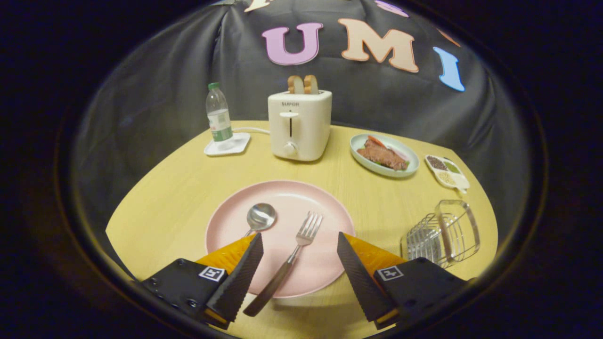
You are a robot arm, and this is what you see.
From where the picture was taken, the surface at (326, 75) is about 20.8 in away.
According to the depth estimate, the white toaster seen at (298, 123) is 11.8 in from the camera.
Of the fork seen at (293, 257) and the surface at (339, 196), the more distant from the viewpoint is the surface at (339, 196).
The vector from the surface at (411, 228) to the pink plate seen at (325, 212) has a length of 6.5 in.
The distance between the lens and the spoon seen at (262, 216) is 8.8 in.
